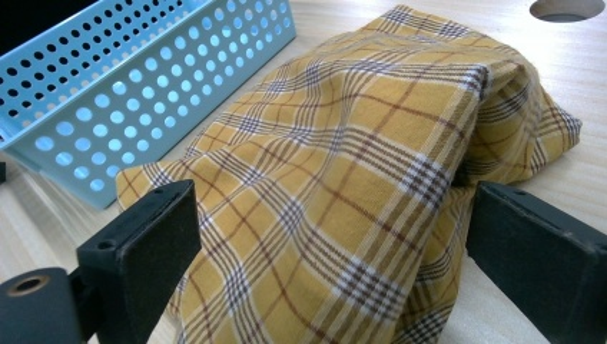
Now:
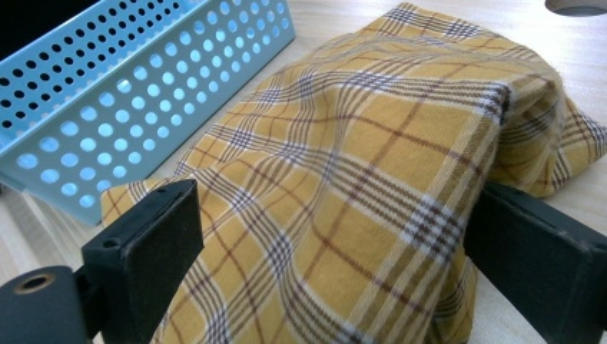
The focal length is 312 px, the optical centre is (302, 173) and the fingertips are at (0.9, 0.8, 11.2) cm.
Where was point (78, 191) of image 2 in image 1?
[89, 175]
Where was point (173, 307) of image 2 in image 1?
[193, 267]
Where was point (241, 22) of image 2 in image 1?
[246, 19]
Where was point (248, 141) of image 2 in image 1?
[256, 126]
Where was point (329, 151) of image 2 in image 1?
[335, 128]
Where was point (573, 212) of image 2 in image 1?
[550, 195]
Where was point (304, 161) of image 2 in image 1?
[310, 141]
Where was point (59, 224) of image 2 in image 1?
[67, 208]
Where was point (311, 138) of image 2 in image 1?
[317, 121]
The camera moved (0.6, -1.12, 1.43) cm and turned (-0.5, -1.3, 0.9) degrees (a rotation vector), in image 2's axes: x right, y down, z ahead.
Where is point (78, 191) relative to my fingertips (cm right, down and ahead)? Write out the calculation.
Match in image 1: (89, 175)
Lens distortion: small
With the camera's turn undone = (89, 175) rotated by (0.5, 1.3, -0.9) degrees = (99, 176)
Parallax in x = 99 - 78 = 21 px
Pixels from centre = 99 - 302 = -203 px
Depth = (focal length * move right - pixels from centre * move ahead) / parallax = (312 * 0.6 - (-203) * 1.43) / 21 = (187.2 - (-290.29)) / 21 = 477.49 / 21 = 22.7 cm
Right of the camera: about -16.5 cm
Down from the camera: about 1.3 cm
From the fingertips = (right, down, depth) - fingertips = (-16.5, 1.3, 22.7) - (0.9, 0.8, 11.2) = (-17.4, 0.5, 11.5) cm
Between the fingers? no
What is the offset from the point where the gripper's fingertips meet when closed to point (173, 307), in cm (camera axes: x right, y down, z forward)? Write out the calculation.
Match in image 1: (193, 267)
Lens distortion: small
With the camera's turn undone = (193, 267) rotated by (0.5, 1.3, -0.9) degrees = (203, 265)
Parallax in y = 265 - 307 = -42 px
Pixels from centre = 265 - 173 = 92 px
Depth = (focal length * move down - pixels from centre * move ahead) / parallax = (312 * (-1.12) - 92 * 1.43) / (-42) = (-349.44 - 131.56) / (-42) = -481 / (-42) = 11.5 cm
Right of the camera = (x - centre x) * depth / focal length = (173 - 302) * 11.5 / 312 = -4.8 cm
Down from the camera = (y - centre y) * depth / focal length = (307 - 173) * 11.5 / 312 = 4.9 cm
From the fingertips = (right, down, depth) - fingertips = (-4.8, 4.9, 11.5) - (0.9, 0.8, 11.2) = (-5.7, 4.1, 0.3) cm
Between the fingers? no
